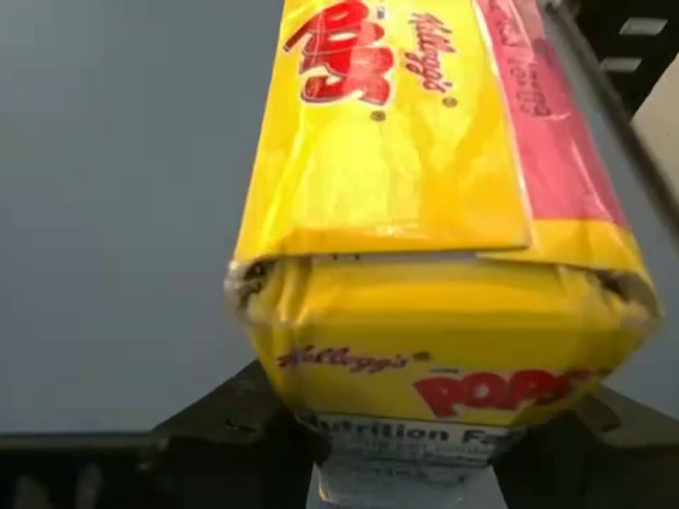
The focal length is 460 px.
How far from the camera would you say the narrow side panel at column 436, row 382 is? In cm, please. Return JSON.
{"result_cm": 5.8}
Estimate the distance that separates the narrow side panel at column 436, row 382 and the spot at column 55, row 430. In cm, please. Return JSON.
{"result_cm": 15.5}
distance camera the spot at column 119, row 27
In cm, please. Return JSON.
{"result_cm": 30.0}
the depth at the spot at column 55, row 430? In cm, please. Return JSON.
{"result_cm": 15.8}
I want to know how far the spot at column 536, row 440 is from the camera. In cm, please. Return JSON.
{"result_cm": 6.9}
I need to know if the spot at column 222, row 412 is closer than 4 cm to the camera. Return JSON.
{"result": false}
